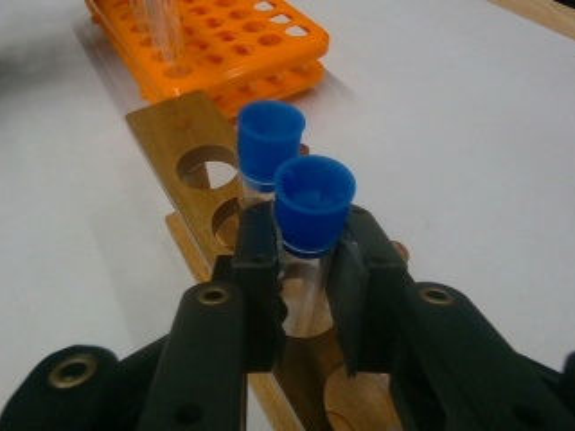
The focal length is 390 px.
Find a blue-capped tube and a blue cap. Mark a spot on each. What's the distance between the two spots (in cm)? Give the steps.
Blue-capped tube: pixel (309, 173), depth ≈ 7.2 cm
Blue cap: pixel (270, 121), depth ≈ 8.2 cm
Gap in the image plane ≈ 1.4 cm
Depth gap = 8.2 − 7.2 = 1.0 cm
Distance = √(gap in the image plane² + depth gap²) = √(1.4² + 1.0²) = 1.7 cm
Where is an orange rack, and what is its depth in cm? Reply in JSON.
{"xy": [254, 43], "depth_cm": 25.8}
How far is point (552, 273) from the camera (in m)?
0.202
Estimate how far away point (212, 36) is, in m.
0.267
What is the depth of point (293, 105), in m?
0.295
